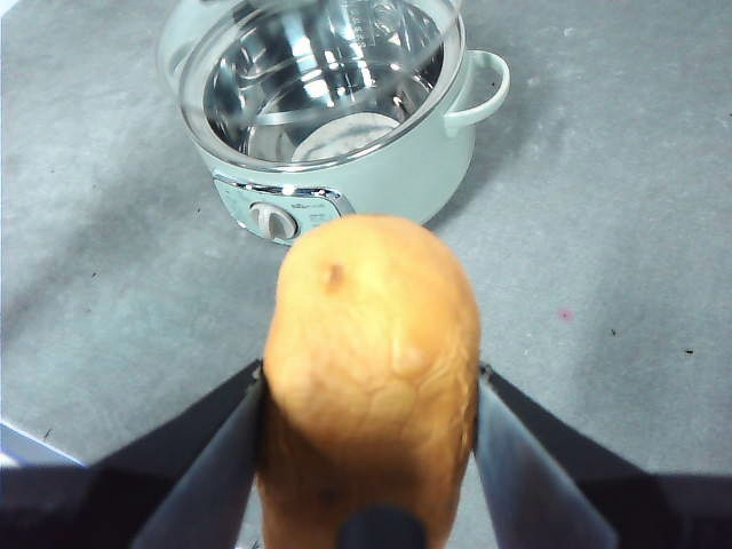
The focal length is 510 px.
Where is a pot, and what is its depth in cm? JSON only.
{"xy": [344, 161], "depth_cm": 35.7}
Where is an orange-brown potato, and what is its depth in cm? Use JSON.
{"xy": [368, 365], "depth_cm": 9.8}
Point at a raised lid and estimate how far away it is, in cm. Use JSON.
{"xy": [332, 46], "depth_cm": 48.1}
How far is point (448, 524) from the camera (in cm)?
10.8
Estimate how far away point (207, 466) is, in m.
0.089
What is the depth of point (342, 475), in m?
0.101
